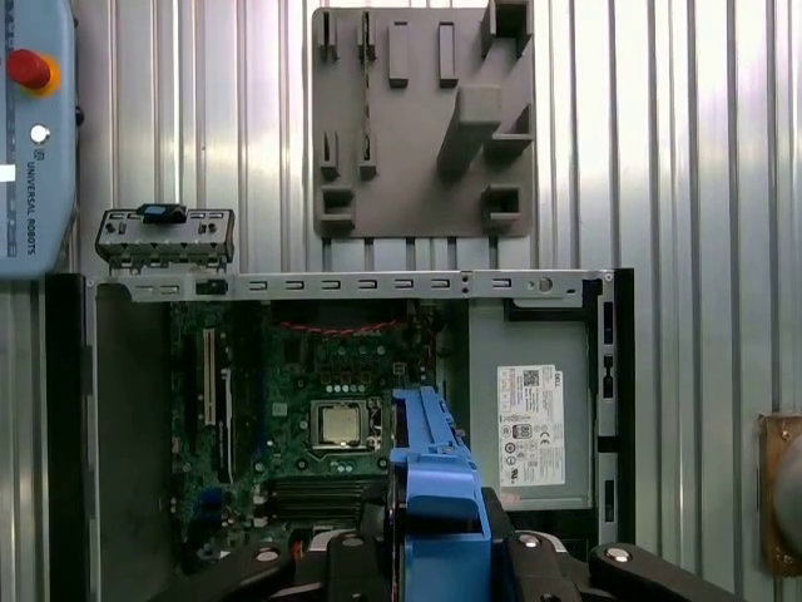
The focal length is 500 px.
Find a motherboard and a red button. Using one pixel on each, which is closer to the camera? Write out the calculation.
Motherboard: pixel (282, 388), depth ≈ 45.2 cm
Red button: pixel (29, 69), depth ≈ 40.5 cm
Comparison: 40.5 < 45.2
Answer: red button
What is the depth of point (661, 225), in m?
0.48
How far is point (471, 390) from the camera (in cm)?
31.7
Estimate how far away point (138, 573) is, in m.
0.39
